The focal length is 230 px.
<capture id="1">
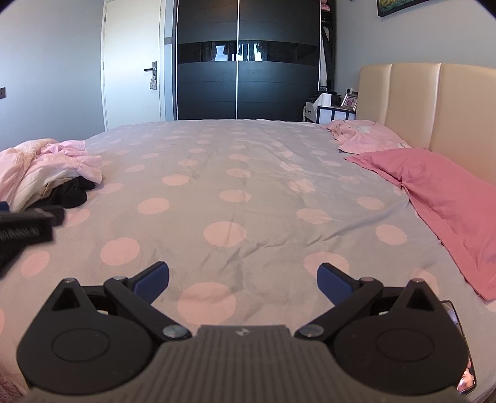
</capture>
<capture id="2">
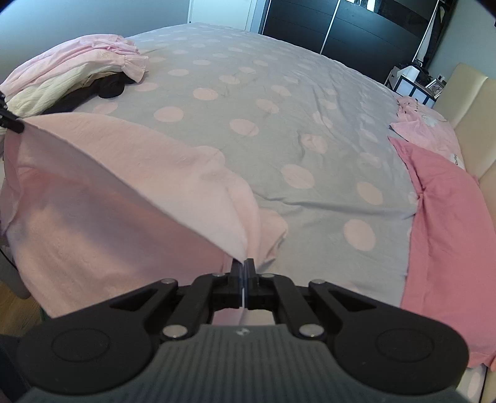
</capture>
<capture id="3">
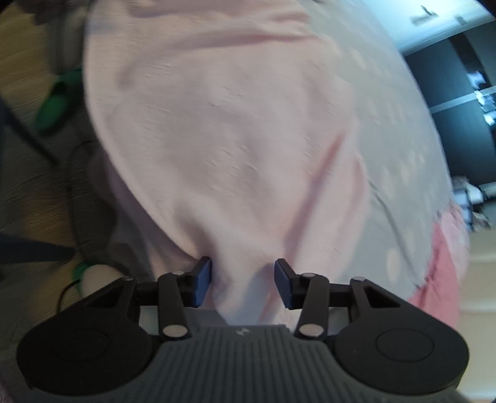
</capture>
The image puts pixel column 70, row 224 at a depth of 0.54 m.
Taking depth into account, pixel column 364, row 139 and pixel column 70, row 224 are 0.76 m apart.
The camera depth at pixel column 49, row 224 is 0.50 m.
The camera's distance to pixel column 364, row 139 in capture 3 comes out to 0.35 m.
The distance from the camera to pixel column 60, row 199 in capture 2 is 0.28 m.
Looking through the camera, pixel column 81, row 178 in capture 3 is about 0.58 m away.
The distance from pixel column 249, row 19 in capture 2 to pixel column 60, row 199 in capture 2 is 2.60 m.
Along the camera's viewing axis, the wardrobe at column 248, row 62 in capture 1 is 2.12 m out.
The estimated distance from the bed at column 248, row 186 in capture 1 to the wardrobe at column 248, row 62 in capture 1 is 2.16 m.
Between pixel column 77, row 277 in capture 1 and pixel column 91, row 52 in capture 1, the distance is 2.80 m.
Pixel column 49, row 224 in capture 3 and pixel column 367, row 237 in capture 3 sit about 0.78 m from each other.
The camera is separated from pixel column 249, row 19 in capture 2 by 1.89 m.
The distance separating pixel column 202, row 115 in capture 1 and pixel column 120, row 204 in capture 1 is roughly 2.20 m.
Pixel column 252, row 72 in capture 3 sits 0.20 m from the camera.
